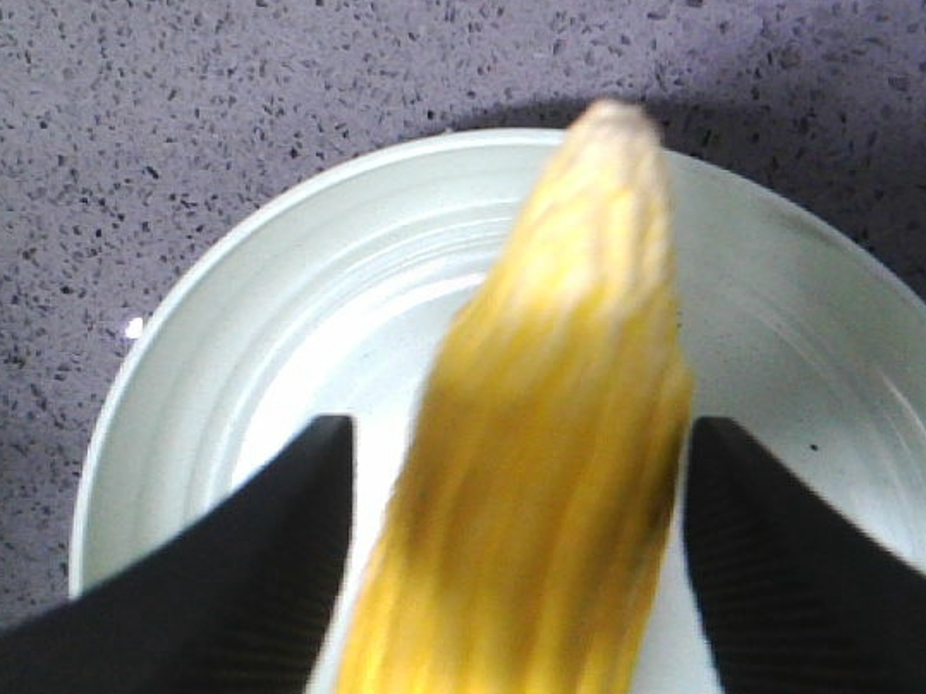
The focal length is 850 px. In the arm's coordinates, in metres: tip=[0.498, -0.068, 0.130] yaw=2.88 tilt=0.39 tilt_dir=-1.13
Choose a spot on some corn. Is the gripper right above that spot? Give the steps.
Corn: pixel (509, 584)
Where the gripper would land: (527, 481)
Gap right in the picture: about 0.001 m
Gap up in the picture: about -0.010 m
Picture right, in the arm's axes = (cos(yaw), sin(yaw)) = (cos(2.88), sin(2.88)) = (-0.966, 0.259)
Picture up, in the arm's axes = (-sin(yaw), cos(yaw)) = (-0.259, -0.966)
Move = gap right * picture right + gap up * picture up = 0.001 * (-0.966, 0.259) + (-0.010) * (-0.259, -0.966) = (0.002, 0.010) m
New position = tip + move = (0.498, -0.068) + (0.002, 0.010) = (0.500, -0.058) m
Length of the move = sqrt(0.002^2 + 0.010^2) = 0.010 m
Lined up (within 0.02 m)? 0.010 < 0.02, so yes
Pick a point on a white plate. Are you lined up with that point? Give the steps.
White plate: pixel (316, 310)
Where the gripper would land: (527, 481)
Gap right in the picture: about -0.067 m
Gap up in the picture: about 0.013 m
Picture right, in the arm's axes = (cos(yaw), sin(yaw)) = (cos(2.88), sin(2.88)) = (-0.966, 0.259)
Picture up, in the arm's axes = (-sin(yaw), cos(yaw)) = (-0.259, -0.966)
Move = gap right * picture right + gap up * picture up = -0.067 * (-0.966, 0.259) + 0.013 * (-0.259, -0.966) = (0.061, -0.030) m
New position = tip + move = (0.498, -0.068) + (0.061, -0.030) = (0.559, -0.098) m
Length of the move = sqrt(0.061^2 + (-0.030)^2) = 0.068 m
Lined up (within 0.02 m)? 0.068 >= 0.02, so no
